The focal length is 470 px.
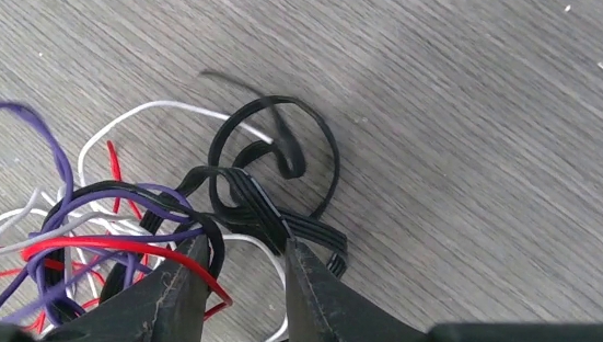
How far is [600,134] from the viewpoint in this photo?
16.3 centimetres

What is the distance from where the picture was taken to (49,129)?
200 mm

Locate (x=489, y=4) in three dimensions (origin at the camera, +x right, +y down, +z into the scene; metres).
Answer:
(0.061, -0.054, 0.164)

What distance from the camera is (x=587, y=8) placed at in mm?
160

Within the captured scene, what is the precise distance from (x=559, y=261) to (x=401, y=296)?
0.054 meters

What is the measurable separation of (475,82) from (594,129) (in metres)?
0.040

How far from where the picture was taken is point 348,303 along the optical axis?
94 mm

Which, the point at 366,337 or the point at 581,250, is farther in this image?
the point at 581,250

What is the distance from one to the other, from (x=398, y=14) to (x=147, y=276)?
122mm

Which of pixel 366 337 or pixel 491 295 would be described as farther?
pixel 491 295

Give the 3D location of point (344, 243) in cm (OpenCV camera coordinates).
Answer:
(1.6, 2.8, 17.9)

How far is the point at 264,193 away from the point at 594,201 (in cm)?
11.1

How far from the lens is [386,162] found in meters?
0.176

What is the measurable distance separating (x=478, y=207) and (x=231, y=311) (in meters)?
0.104

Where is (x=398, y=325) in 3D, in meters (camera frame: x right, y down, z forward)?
(0.017, 0.027, 0.083)

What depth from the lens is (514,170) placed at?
0.552 ft

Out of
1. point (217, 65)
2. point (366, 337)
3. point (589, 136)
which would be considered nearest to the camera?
point (366, 337)

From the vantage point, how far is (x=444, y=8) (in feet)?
0.547

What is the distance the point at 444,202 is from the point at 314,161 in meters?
0.049

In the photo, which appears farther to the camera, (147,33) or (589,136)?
(147,33)

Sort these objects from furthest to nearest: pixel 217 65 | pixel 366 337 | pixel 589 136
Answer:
pixel 217 65, pixel 589 136, pixel 366 337

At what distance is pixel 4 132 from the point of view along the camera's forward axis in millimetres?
205

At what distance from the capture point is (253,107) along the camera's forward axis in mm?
181
